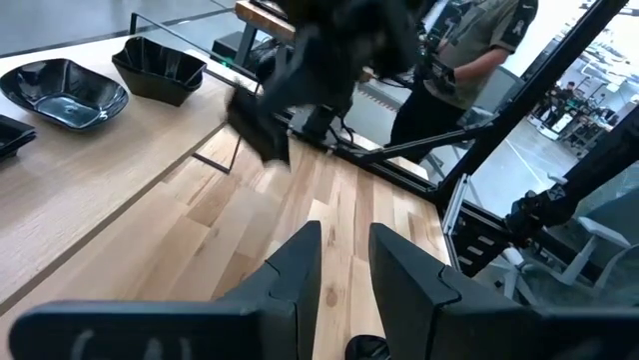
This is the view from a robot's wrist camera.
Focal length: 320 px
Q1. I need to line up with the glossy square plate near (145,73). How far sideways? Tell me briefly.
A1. 0.200 m left.

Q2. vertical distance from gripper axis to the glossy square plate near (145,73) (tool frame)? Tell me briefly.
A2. That's 0.048 m up, gripper frame.

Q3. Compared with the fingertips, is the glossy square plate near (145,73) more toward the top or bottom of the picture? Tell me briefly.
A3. The glossy square plate near (145,73) is nearer the top of the picture than the fingertips.

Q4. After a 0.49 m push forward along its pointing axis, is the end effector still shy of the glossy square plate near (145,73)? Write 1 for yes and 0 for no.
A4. 0

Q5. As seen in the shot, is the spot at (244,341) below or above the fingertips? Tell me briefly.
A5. The spot at (244,341) appears below the fingertips in the shot.

